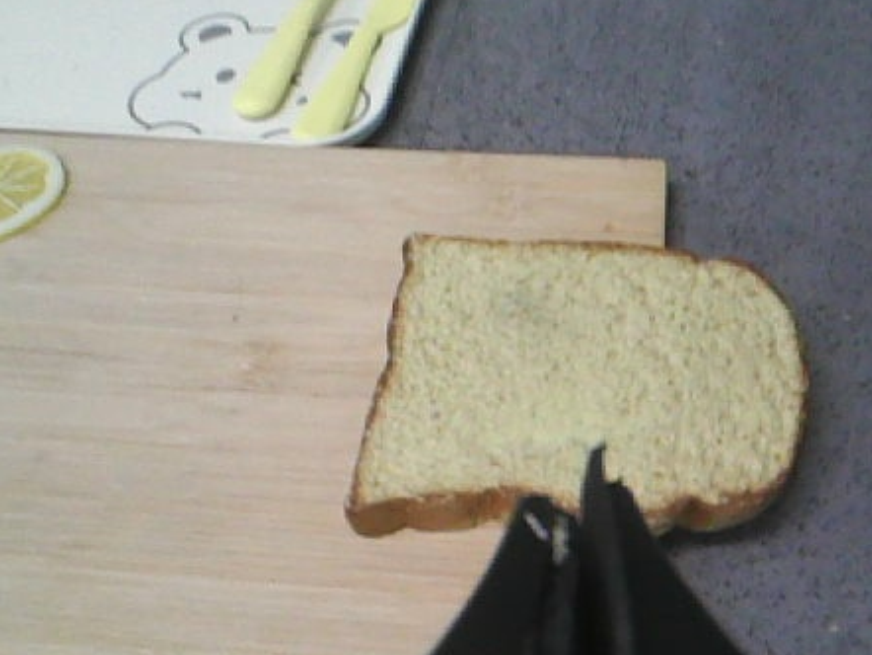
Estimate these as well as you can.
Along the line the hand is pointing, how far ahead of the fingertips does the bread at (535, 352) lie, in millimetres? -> 201
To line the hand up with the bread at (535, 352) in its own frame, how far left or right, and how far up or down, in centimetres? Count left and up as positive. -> [1.2, -6.0]
